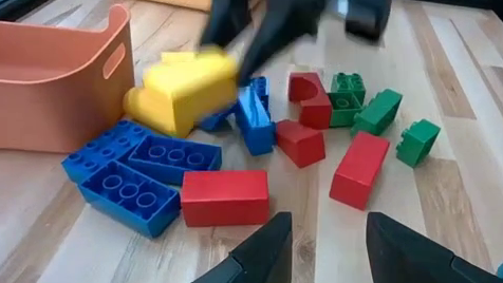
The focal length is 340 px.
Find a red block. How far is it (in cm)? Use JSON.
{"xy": [359, 167], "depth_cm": 27.0}
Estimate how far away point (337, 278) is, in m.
0.23
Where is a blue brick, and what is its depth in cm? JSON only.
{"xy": [108, 148], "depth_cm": 26.7}
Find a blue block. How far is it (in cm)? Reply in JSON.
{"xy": [138, 201], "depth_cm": 23.9}
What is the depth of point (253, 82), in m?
0.33
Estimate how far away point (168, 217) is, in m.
0.24
